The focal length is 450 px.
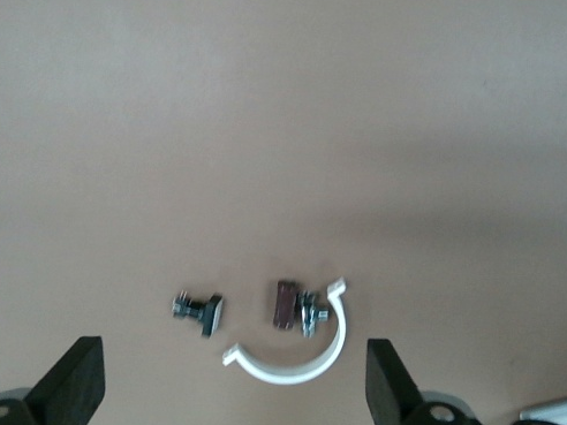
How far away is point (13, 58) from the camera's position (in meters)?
0.535

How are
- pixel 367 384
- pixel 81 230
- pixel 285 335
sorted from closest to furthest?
pixel 367 384, pixel 81 230, pixel 285 335

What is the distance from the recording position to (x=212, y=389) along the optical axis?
65.3 centimetres

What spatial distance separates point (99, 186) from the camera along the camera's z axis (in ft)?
1.894

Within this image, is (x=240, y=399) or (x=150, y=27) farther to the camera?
(x=240, y=399)

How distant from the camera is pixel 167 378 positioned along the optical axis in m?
0.648

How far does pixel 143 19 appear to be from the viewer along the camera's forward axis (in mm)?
526

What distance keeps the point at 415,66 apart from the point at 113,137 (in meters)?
0.389

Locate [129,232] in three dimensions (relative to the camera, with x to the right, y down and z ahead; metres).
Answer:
(-0.207, 0.026, 0.593)

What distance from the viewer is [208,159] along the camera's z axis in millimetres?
570

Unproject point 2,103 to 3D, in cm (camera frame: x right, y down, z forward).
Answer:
(-36.1, -14.1, 54.9)

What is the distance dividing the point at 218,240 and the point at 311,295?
14.6 centimetres

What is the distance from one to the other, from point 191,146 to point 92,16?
0.650 ft

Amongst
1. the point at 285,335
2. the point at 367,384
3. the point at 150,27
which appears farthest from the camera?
the point at 285,335

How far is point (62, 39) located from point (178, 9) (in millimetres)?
150

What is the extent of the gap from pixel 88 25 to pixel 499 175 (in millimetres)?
549

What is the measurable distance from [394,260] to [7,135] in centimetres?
53.6

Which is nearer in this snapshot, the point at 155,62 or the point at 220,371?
the point at 155,62

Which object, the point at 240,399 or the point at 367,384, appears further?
the point at 240,399

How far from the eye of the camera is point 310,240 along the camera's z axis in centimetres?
59.8

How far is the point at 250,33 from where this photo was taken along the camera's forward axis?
0.532 meters

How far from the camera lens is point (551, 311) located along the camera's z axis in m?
0.626

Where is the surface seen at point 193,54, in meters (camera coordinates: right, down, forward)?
(-0.111, -0.194, 0.537)
